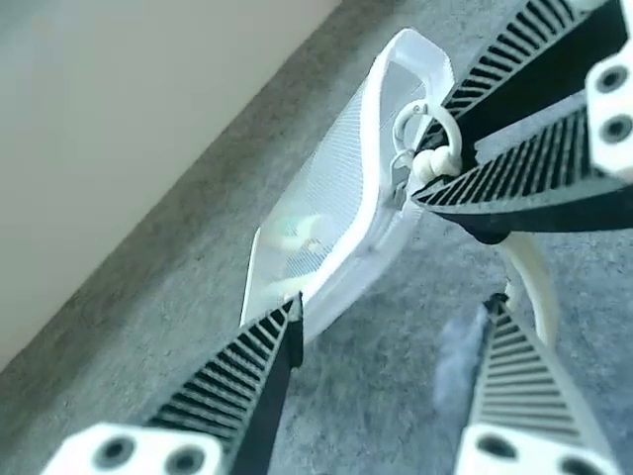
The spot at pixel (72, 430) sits 370 millimetres from the camera.
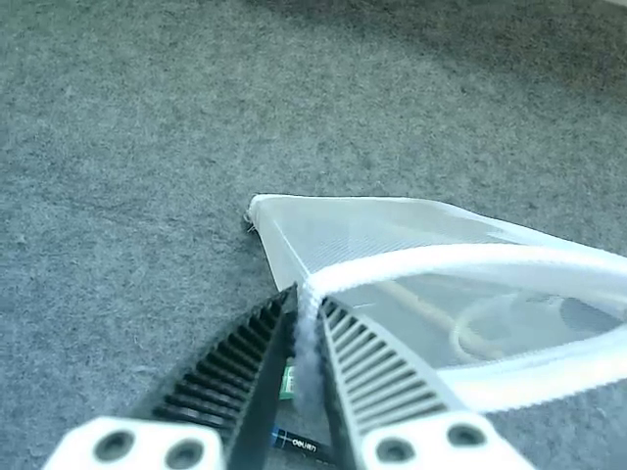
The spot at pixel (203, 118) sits 329 millimetres from the camera.
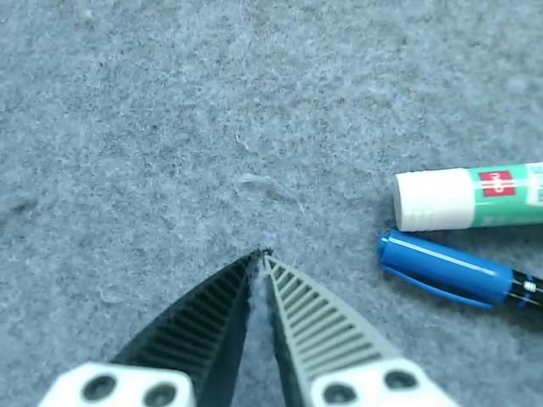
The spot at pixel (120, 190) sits 164 millimetres from the camera.
